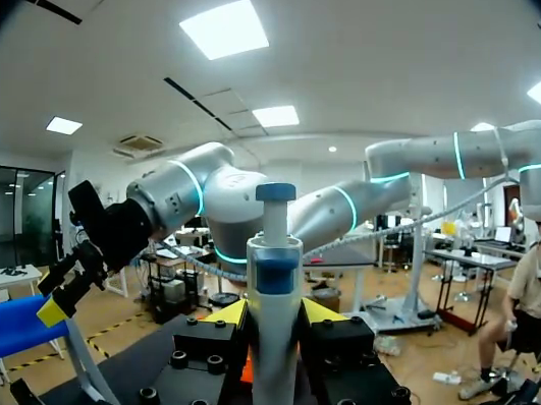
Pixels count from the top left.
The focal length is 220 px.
Q: Relative to the surface at (286,67), how far back does the surface at (390,274) sit, in meters? Return JSON.
A: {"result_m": 1.66}
Q: What's farther from the viewpoint: the surface at (330,232) or the surface at (401,111)? Return JSON.
A: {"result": "surface at (401,111)"}
Q: Which object has the greater depth, the surface at (282,133) or the surface at (129,107)? Return JSON.
A: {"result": "surface at (282,133)"}
Q: How far back from the lens is the surface at (207,292), in meters? Return JSON.
A: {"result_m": 2.89}
Q: Any idea how far the surface at (207,292) is from the surface at (390,274), in meters? Return JSON.
A: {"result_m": 3.36}
